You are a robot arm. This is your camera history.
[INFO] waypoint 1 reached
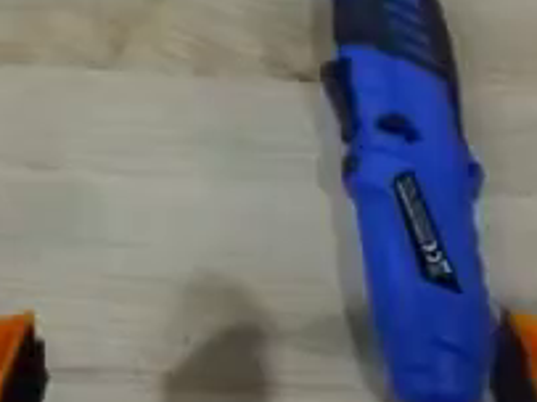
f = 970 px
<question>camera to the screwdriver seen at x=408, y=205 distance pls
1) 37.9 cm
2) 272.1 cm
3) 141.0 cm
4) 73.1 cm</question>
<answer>1) 37.9 cm</answer>
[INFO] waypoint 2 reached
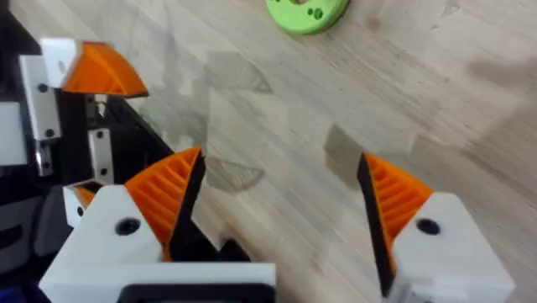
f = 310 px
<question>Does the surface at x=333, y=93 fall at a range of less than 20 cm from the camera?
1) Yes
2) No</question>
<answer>2) No</answer>
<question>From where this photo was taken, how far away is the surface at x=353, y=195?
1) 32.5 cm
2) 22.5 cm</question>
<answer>1) 32.5 cm</answer>
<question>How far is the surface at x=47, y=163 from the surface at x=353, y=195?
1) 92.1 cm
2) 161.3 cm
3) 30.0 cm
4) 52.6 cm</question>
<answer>3) 30.0 cm</answer>
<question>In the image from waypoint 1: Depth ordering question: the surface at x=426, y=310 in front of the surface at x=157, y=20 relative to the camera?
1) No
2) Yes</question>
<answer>2) Yes</answer>
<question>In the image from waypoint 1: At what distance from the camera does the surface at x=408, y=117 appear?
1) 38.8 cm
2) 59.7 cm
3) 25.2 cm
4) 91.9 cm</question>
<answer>1) 38.8 cm</answer>
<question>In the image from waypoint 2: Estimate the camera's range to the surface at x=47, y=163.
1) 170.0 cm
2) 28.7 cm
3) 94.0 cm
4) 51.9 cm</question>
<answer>2) 28.7 cm</answer>
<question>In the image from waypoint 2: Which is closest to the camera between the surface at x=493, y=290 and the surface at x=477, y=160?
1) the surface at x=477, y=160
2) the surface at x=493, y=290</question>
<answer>2) the surface at x=493, y=290</answer>
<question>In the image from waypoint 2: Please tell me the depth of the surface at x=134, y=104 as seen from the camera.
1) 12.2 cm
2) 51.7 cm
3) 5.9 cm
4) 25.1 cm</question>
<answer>2) 51.7 cm</answer>
